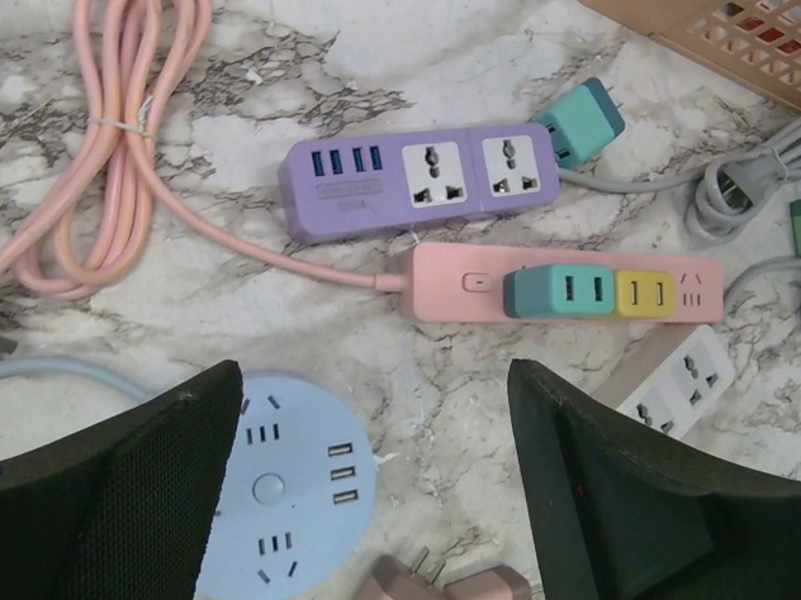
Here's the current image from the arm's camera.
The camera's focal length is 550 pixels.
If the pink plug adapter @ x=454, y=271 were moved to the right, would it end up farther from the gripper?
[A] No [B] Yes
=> [B]
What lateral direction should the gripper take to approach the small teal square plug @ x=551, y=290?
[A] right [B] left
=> [A]
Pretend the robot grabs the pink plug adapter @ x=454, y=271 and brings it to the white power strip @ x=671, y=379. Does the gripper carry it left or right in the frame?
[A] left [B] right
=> [B]
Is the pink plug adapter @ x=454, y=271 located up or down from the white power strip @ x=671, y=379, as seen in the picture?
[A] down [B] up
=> [B]
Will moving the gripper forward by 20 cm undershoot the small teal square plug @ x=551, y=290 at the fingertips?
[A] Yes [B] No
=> [B]
